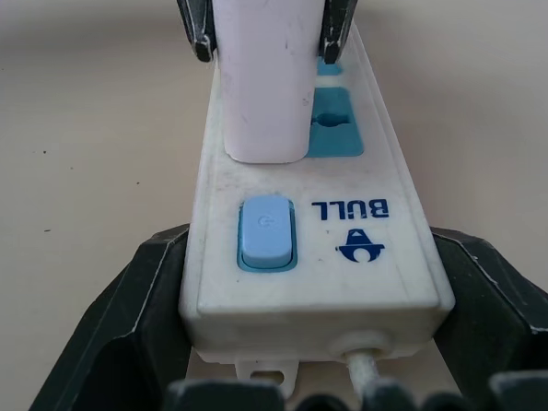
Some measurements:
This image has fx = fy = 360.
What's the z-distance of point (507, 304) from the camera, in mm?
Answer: 62 millimetres
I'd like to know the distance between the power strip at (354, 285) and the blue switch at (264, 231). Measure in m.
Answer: 0.02 metres
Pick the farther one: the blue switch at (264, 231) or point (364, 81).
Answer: point (364, 81)
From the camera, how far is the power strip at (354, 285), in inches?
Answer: 3 inches
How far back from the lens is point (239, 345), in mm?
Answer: 79 millimetres
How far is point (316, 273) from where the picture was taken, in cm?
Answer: 8 centimetres
